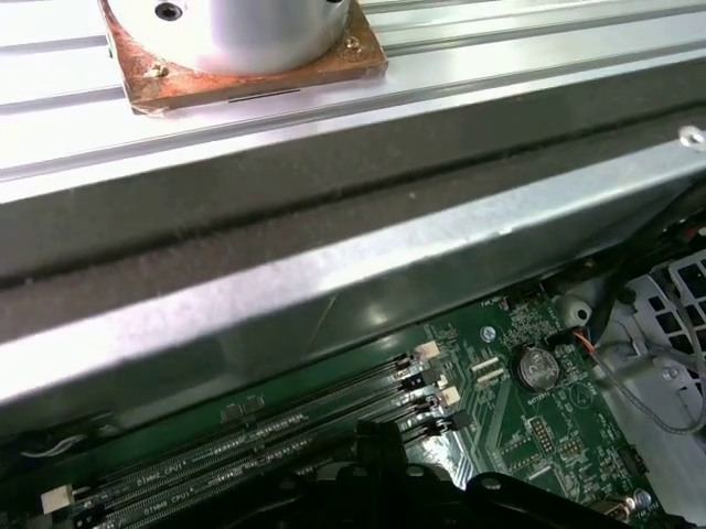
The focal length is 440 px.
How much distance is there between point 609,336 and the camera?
250mm

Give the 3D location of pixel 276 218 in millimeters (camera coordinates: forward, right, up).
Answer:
(48, -8, 6)

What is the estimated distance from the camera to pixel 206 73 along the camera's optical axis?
0.247 metres

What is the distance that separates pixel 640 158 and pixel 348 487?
0.088 m

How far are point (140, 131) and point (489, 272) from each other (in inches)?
7.84

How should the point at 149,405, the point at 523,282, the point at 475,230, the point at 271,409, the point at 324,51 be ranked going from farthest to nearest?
the point at 324,51 → the point at 523,282 → the point at 271,409 → the point at 149,405 → the point at 475,230

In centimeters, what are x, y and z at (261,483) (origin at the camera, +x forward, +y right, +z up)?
(10.3, -2.2, -5.1)

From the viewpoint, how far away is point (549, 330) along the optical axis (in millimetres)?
221

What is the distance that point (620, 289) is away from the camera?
0.256 m

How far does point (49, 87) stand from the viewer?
9.30 inches

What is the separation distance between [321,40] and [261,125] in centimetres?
6.3

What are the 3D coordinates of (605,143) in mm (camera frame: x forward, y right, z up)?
(62, 36, 18)

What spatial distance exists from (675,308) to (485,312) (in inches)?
4.26

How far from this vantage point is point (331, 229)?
0.160 ft

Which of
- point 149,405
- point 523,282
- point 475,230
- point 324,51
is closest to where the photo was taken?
point 475,230

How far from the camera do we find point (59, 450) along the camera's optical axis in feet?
0.479

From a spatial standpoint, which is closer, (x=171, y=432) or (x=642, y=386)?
(x=171, y=432)

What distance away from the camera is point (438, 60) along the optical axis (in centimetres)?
29.9

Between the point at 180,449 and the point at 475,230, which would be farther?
the point at 180,449

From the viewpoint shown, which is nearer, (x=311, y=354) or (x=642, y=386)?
(x=311, y=354)

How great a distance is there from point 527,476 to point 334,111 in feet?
0.736

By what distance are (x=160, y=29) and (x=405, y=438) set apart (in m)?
0.242

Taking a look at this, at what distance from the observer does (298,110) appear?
0.264m
